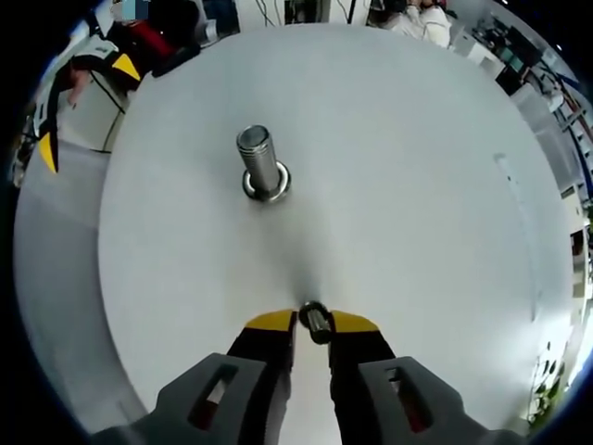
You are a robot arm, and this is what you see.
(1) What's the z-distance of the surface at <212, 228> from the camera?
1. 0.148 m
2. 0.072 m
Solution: 1
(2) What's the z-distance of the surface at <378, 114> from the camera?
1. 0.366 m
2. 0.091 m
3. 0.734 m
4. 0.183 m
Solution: 4
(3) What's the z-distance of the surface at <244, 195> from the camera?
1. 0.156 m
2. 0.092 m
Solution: 1
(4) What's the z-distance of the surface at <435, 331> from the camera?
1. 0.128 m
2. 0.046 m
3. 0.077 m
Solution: 1
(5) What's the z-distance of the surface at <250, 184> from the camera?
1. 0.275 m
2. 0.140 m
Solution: 2
